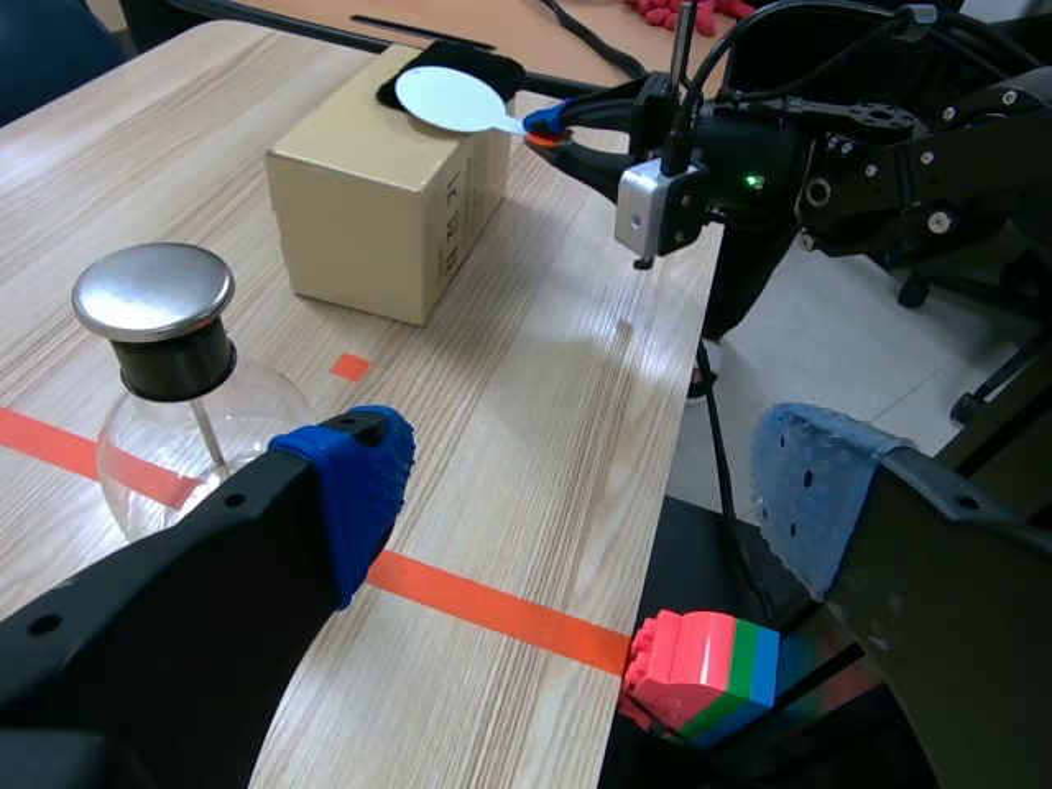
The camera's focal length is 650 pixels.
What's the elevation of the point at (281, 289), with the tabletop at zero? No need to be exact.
It's 0 centimeters up.
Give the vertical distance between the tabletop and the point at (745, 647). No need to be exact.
Its height is 5 centimeters.
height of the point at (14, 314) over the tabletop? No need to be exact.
It's 0 centimeters up.
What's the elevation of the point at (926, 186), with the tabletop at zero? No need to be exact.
Its height is 16 centimeters.
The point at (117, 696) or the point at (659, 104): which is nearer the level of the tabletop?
It's the point at (659, 104).
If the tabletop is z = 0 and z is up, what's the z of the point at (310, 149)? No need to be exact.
It's 10 centimeters up.
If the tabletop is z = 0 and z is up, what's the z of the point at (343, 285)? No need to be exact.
It's 2 centimeters up.
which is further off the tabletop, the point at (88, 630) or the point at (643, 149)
The point at (88, 630) is higher.
